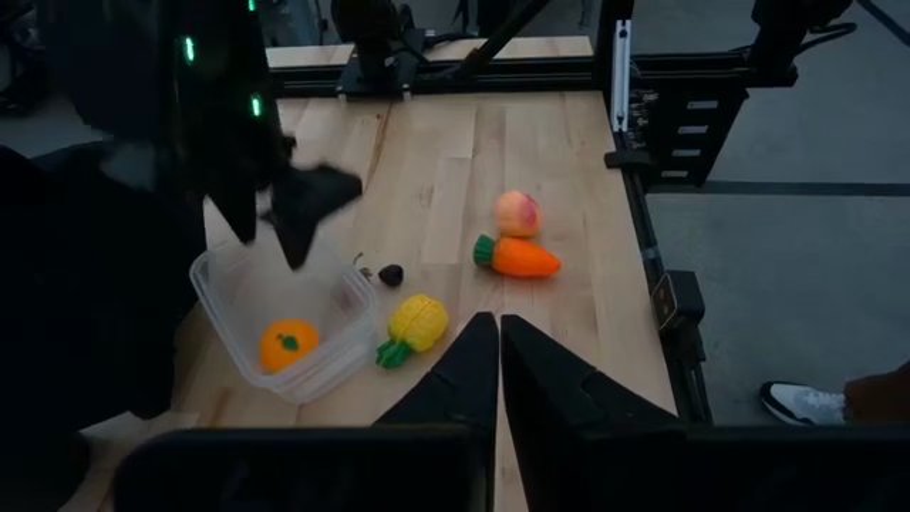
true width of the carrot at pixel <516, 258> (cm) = 4
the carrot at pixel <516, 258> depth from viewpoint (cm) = 48
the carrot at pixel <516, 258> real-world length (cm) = 9
